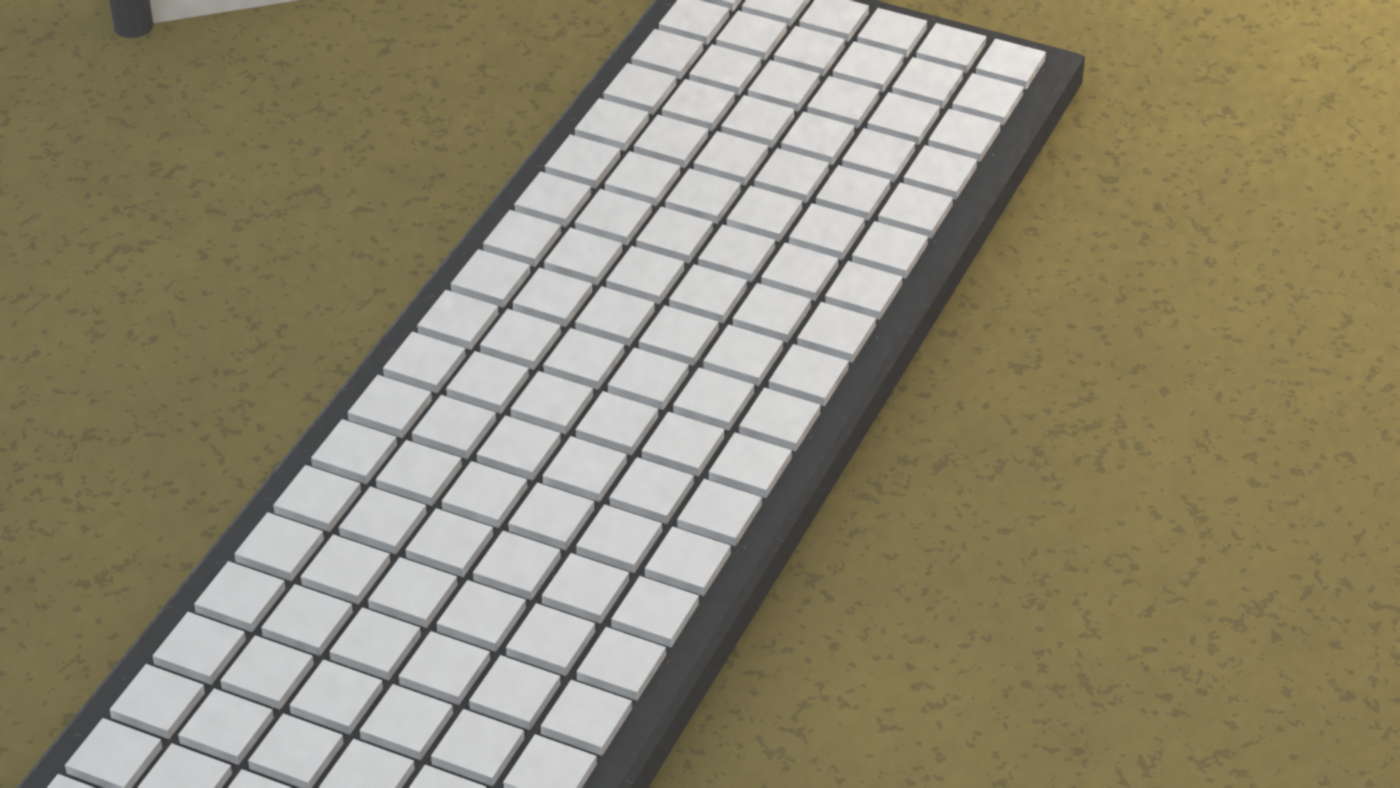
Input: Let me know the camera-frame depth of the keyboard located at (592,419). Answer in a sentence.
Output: I'd say 81.4 centimetres.
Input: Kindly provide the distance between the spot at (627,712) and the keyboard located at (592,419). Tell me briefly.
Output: About 10.1 centimetres apart.
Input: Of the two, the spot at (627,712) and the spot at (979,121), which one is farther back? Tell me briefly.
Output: The spot at (979,121), by depth.
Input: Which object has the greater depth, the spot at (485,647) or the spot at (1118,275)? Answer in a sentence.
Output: I'd go with the spot at (1118,275).
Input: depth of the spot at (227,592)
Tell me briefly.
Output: Close to 76.8 centimetres.
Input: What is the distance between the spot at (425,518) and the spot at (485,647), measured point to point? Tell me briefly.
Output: 4.8 centimetres
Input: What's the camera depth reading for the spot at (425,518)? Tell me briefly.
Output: Somewhere near 79.2 centimetres.
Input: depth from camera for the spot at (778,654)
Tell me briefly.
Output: Around 77.6 centimetres.
